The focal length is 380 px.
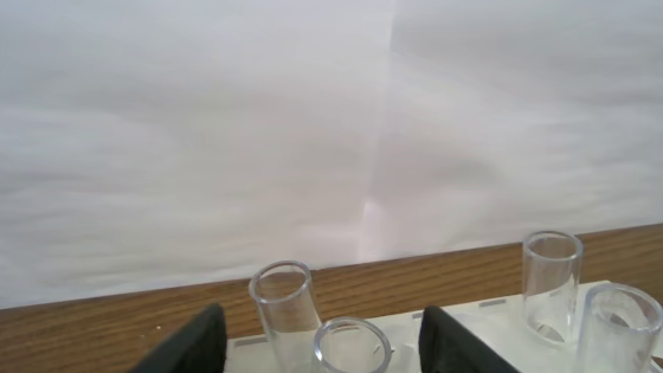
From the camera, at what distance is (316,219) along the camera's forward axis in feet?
0.95

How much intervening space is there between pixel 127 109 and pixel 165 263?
112 mm

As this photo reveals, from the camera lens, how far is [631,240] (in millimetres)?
374

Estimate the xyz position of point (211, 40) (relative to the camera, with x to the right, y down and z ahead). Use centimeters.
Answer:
(-6.9, -8.3, 21.8)

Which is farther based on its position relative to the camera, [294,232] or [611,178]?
[611,178]

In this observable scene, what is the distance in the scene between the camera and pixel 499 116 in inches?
11.65

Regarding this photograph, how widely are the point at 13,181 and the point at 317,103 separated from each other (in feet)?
0.62

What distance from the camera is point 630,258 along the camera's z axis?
1.137 ft

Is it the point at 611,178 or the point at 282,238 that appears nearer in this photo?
the point at 282,238

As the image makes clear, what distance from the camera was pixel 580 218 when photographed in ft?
1.22

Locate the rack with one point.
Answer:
(483, 319)

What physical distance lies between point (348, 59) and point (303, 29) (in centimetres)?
3.4

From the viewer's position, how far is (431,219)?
0.32m

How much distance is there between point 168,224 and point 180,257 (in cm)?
2.9

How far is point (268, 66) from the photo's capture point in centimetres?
23.3

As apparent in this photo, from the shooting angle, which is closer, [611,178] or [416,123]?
[416,123]

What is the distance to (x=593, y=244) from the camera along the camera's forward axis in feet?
1.19

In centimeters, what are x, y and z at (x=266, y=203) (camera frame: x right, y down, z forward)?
(-4.6, 1.2, 27.2)
